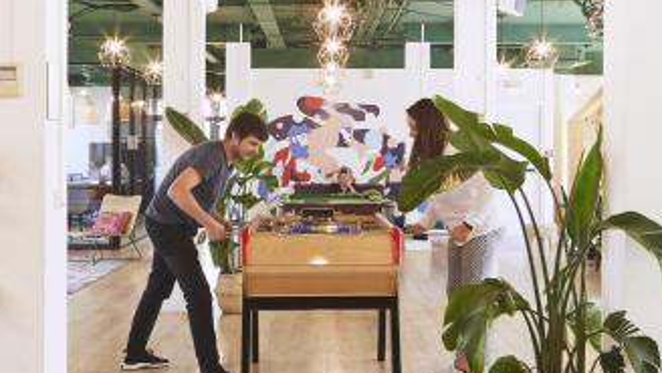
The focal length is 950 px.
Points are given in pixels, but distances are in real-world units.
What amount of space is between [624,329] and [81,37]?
14.3 meters

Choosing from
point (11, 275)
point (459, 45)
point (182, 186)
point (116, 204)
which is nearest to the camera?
point (11, 275)

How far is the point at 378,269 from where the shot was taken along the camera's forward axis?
17.2ft

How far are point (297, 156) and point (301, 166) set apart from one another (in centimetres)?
19

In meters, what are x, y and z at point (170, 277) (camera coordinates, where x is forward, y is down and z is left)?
(6.08, 0.57, 1.02)

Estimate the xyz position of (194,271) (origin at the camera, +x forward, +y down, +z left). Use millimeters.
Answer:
(5680, 500, 809)

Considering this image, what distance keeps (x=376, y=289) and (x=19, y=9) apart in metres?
2.45

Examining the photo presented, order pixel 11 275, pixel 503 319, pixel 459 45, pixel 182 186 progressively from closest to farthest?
1. pixel 11 275
2. pixel 182 186
3. pixel 503 319
4. pixel 459 45

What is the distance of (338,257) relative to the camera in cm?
521

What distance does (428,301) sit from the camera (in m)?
9.05

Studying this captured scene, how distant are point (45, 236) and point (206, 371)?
6.60 ft

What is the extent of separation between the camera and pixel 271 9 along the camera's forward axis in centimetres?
1370

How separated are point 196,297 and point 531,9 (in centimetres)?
1061

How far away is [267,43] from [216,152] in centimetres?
1245

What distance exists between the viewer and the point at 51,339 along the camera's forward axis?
13.2 ft

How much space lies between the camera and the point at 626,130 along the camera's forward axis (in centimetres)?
392

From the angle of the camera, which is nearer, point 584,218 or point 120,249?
point 584,218

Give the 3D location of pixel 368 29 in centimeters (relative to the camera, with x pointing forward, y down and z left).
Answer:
(1484, -248, -59)

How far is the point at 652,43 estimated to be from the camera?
3.89 m

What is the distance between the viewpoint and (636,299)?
3946 millimetres

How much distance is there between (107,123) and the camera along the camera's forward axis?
18005 mm

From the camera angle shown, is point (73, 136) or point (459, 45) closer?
point (459, 45)

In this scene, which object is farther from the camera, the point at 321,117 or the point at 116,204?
the point at 321,117
